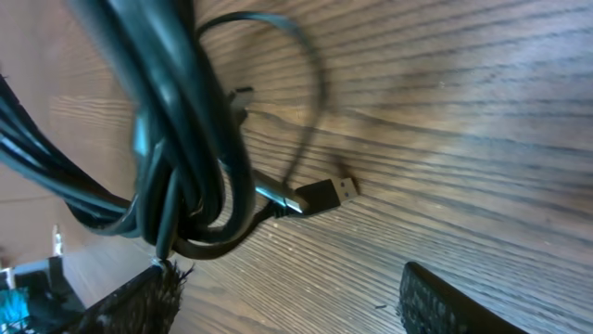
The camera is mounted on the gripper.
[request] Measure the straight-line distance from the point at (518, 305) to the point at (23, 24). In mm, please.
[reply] 886 mm
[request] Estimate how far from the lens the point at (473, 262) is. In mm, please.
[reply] 133 mm
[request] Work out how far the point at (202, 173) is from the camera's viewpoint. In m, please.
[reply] 0.086 m
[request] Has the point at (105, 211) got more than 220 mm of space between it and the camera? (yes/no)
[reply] no
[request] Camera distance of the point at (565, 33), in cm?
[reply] 10.6 cm
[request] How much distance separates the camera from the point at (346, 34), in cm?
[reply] 16.2 cm
